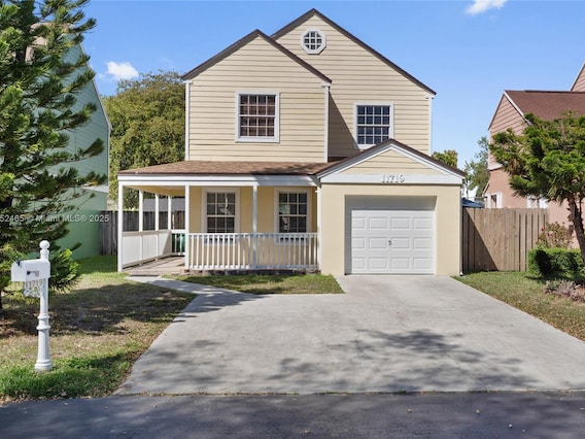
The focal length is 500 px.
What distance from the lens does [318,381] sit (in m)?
5.60

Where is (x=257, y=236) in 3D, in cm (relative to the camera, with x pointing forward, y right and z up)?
(1455, -100, -49)

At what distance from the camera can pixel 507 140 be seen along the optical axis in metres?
11.6

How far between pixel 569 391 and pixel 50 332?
710cm

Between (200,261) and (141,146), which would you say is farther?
(141,146)

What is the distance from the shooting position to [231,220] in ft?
52.3

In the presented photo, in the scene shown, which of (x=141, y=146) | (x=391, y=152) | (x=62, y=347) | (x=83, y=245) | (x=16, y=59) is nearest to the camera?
(x=62, y=347)

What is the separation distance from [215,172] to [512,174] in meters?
7.79

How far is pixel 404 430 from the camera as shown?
4.31 meters

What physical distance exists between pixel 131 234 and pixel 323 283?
665 centimetres

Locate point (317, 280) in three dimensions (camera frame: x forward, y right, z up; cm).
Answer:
(1306, 66, -160)

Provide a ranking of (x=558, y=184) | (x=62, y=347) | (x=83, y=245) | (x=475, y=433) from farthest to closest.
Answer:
(x=83, y=245) → (x=558, y=184) → (x=62, y=347) → (x=475, y=433)

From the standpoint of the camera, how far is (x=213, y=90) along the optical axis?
1602 centimetres

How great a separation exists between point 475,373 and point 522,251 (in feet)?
35.8

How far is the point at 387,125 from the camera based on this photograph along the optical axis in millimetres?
17380

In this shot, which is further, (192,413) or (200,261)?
(200,261)

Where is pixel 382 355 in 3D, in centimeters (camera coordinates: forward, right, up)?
(660, 119, -179)

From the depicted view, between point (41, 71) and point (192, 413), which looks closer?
point (192, 413)

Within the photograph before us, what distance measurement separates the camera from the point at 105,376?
5.69 metres

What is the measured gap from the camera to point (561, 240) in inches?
606

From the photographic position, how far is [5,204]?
844 centimetres

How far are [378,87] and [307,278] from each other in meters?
7.84

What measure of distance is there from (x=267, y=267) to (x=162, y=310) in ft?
17.8
